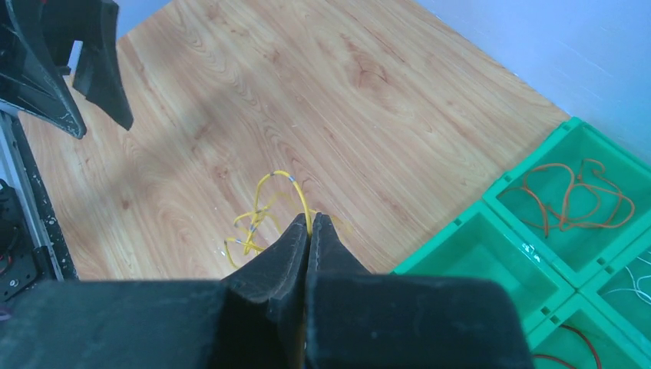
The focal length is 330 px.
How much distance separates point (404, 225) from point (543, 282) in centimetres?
16.2

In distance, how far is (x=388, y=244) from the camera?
432 mm

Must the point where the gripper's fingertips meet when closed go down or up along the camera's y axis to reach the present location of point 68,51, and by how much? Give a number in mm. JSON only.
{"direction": "up", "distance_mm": 147}

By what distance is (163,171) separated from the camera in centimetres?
54.0

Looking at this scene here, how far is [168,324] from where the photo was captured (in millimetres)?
30

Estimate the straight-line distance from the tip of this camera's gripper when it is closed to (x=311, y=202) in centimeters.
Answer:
32.3

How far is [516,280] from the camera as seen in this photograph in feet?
1.266

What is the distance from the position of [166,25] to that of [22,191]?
15.93 inches

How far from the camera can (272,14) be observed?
0.606 m

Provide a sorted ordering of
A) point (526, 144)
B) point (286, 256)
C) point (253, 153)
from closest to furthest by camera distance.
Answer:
point (286, 256), point (526, 144), point (253, 153)

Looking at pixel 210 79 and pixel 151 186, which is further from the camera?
pixel 210 79

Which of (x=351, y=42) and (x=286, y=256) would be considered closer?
(x=286, y=256)

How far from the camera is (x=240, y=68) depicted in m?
0.579

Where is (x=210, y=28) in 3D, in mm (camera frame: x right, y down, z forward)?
(-213, -295, 627)

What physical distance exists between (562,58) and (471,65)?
0.121m

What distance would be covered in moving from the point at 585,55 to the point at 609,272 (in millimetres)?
238

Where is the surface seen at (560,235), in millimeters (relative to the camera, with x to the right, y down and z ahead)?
(287, 64, 392)

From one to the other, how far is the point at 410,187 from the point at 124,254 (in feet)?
1.446

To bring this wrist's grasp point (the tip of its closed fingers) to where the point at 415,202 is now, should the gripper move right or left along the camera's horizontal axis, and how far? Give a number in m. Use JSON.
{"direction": "right", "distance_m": 0.132}

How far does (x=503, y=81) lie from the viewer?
18.66 inches

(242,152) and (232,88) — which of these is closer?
(242,152)

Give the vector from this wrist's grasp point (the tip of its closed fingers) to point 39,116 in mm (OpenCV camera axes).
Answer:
(-240, -75, 134)

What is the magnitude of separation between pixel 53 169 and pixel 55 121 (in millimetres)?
395

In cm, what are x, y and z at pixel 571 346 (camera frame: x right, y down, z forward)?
(27.1, 17.8, 35.4)

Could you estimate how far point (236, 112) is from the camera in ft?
1.804

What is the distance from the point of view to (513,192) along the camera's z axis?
0.417 m

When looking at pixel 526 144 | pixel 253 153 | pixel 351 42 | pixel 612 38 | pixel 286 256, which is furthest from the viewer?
pixel 351 42
